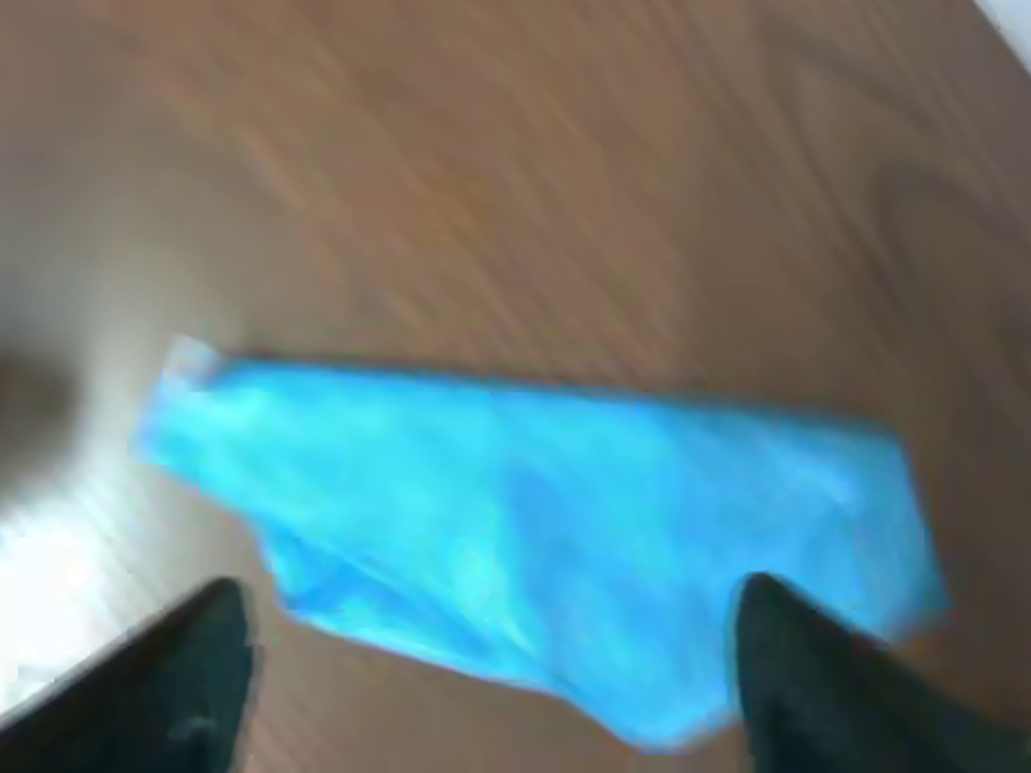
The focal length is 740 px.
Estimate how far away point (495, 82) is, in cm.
34.4
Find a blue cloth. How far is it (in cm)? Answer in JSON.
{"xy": [517, 531], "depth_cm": 34.3}
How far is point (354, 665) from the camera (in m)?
0.336
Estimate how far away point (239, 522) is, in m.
0.329
